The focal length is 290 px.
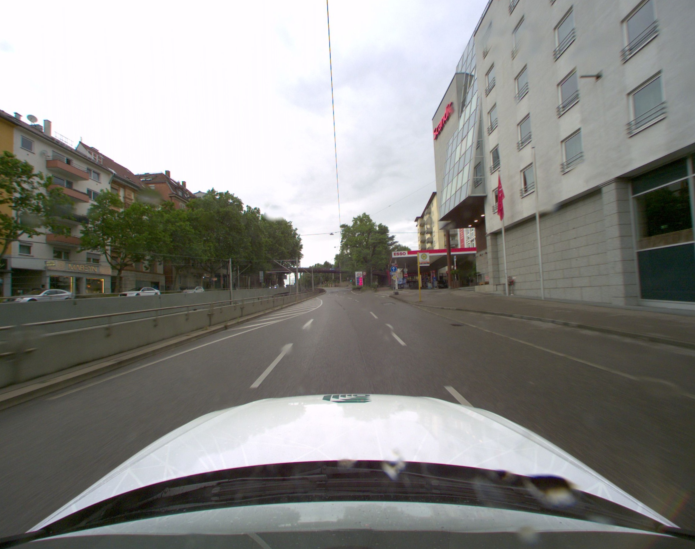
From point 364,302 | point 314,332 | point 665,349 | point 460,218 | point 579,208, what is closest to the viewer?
point 665,349

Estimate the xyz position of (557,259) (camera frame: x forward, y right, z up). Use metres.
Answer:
(15.48, 11.03, 0.74)

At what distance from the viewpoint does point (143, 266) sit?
125ft

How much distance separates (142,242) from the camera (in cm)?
3295

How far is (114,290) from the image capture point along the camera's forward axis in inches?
1355

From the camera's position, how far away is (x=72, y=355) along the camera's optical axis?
17.0ft

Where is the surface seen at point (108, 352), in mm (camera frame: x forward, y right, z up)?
(5977, -5077, -1646)

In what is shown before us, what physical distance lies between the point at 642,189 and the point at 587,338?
8.06m

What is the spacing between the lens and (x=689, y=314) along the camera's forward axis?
846cm

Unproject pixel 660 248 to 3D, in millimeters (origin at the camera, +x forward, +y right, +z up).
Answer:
(10543, 11129, 903)

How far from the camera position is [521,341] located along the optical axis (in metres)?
7.47

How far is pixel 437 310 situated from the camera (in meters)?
15.3

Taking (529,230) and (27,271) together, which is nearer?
(529,230)

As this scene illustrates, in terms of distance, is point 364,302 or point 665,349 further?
point 364,302

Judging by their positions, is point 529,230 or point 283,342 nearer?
point 283,342

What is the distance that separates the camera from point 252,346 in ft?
24.3

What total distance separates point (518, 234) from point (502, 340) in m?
13.6

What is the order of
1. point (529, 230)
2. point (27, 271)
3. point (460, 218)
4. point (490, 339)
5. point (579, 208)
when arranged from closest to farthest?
point (490, 339), point (579, 208), point (529, 230), point (460, 218), point (27, 271)

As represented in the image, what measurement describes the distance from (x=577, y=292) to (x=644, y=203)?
440 cm

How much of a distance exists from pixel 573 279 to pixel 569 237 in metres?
2.05

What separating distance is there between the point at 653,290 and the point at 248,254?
60.6 meters

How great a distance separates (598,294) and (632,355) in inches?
366

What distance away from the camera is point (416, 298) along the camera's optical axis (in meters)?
22.2
